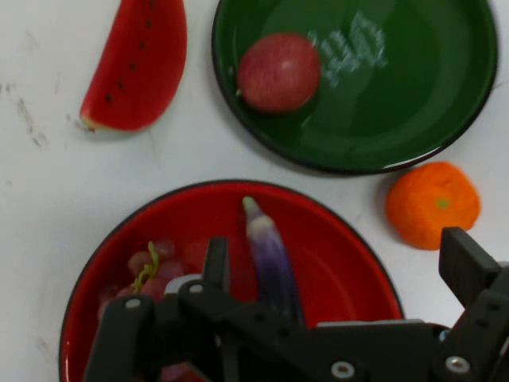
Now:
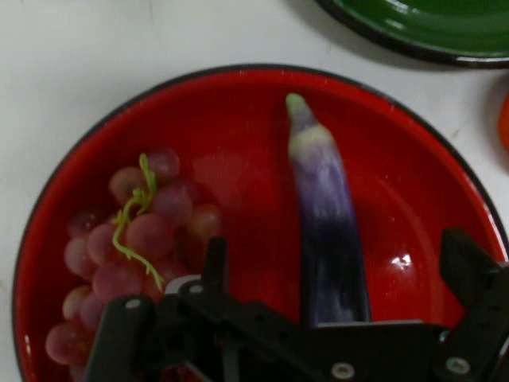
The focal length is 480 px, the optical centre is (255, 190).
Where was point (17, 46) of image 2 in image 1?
[63, 177]
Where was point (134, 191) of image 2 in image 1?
[145, 265]
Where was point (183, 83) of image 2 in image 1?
[176, 194]
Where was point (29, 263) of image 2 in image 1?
[73, 321]
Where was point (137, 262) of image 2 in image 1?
hidden
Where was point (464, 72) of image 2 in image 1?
[359, 177]
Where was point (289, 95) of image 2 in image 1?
[244, 198]
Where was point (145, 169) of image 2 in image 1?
[151, 251]
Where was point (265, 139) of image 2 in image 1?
[232, 228]
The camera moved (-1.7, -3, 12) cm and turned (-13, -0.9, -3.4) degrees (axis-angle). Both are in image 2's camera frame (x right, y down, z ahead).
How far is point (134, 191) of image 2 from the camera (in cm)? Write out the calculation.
Same point in image 1: (145, 265)
Lens distortion: small
With the camera's turn undone = (145, 265) rotated by (13, 0.9, 3.4) degrees = (153, 149)
Disparity in y = 149 - 191 = -42 px
Pixels from centre = 149 - 190 = -41 px
Depth = (focal length * move down - pixels from centre * move ahead) / disparity = (480 * (-3) - (-41) * 12) / (-42) = (-1440 - (-492)) / (-42) = -948 / (-42) = 22.6 cm
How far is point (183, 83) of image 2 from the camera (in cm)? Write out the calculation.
Same point in image 1: (176, 194)
Lens distortion: small
With the camera's turn undone = (176, 194) rotated by (13, 0.9, 3.4) degrees = (185, 79)
Disparity in y = 79 - 83 = -4 px, too small to triangulate
Depth ~ 22.9 cm
